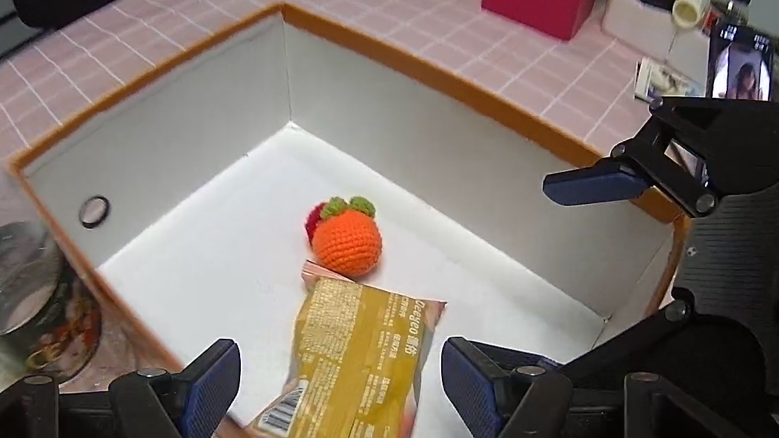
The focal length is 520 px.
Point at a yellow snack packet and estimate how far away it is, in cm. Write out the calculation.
Location: (363, 374)
Endpoints: (292, 363), (417, 396)
Size in the image = sqrt((417 - 292)**2 + (396 - 363)**2) = 129 px
Actual size ~ 6.9 cm
Distance from the camera = focal length * actual size / size in the image = 520 * 6.9 / 129 = 27.8 cm
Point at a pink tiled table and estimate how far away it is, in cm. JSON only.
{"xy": [171, 17], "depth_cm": 56.3}
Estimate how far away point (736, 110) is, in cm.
14.6
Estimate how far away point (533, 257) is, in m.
0.33
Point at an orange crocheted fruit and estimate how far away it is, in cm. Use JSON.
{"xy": [347, 239], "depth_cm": 31.5}
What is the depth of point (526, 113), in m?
0.27
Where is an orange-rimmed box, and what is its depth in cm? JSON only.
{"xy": [450, 87], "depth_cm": 29.4}
